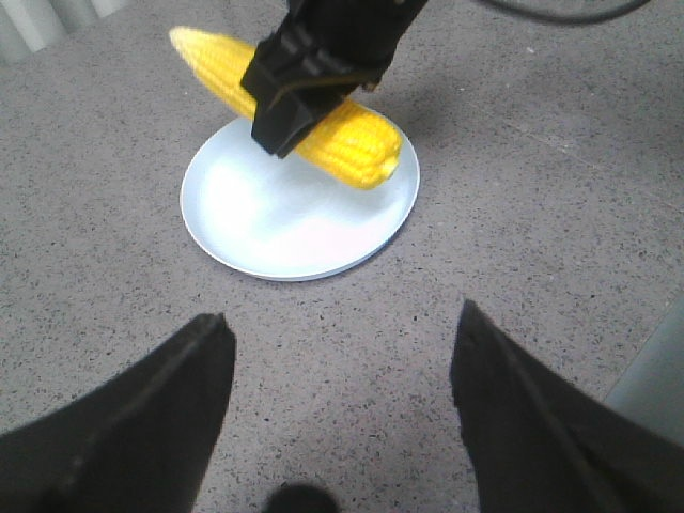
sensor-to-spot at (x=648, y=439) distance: 7 cm
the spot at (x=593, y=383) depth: 31 cm
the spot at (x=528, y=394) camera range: 9 cm
